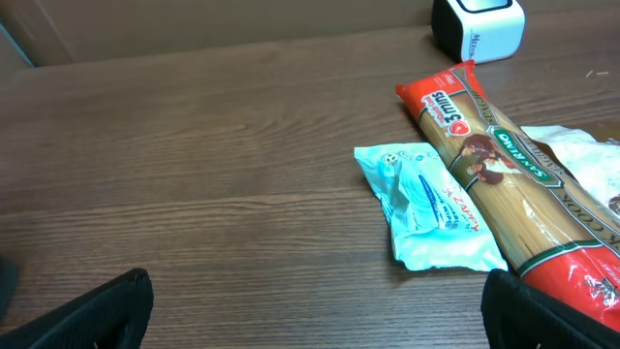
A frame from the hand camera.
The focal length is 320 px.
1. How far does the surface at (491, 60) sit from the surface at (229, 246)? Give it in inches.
It comes to 17.1 in.
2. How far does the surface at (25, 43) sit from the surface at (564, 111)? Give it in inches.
It comes to 36.7 in.
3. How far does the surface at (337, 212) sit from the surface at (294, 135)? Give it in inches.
It comes to 5.0 in.
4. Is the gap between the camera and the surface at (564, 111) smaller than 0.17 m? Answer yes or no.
No
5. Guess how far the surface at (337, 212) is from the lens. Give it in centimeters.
Somewhere near 28.8 cm.
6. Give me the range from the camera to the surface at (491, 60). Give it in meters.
Looks like 0.446 m.
